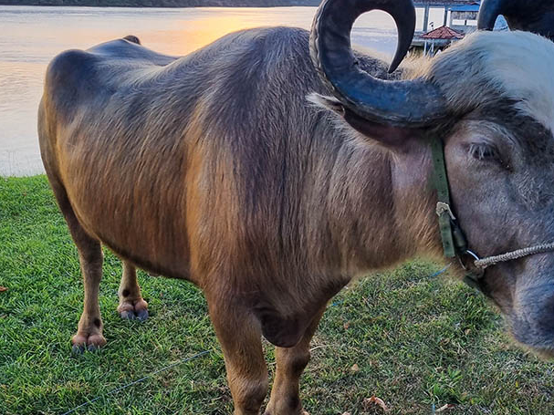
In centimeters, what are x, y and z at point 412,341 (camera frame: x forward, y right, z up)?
(416, 96, -95)

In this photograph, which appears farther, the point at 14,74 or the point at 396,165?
the point at 14,74

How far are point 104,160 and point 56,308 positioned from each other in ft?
6.55

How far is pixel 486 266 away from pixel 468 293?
2874 mm

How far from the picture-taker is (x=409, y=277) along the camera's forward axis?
5.09 meters

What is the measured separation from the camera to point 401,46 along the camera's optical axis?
230cm

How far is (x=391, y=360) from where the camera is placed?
3.96 metres

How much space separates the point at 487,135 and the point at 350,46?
0.56 m

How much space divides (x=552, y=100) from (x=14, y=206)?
272 inches

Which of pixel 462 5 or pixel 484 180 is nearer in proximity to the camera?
pixel 484 180

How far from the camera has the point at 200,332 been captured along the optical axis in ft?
14.1

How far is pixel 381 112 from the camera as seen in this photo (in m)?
1.91

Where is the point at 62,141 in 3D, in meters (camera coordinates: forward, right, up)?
(3.59, -1.38, 0.42)

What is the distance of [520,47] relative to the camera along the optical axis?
1.92 metres

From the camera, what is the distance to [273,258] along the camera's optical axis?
254 centimetres

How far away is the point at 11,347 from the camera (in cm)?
405

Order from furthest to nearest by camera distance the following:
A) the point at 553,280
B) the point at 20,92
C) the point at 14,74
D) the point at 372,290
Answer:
the point at 14,74
the point at 20,92
the point at 372,290
the point at 553,280

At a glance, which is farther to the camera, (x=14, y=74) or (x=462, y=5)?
(x=462, y=5)

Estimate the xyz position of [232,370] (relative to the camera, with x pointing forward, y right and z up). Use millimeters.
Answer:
(2801, -221, -797)

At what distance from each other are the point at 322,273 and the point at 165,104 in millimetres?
1204

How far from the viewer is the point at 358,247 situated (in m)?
2.36

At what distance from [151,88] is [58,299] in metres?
2.47

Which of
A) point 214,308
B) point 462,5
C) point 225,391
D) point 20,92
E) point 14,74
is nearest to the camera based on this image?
point 214,308
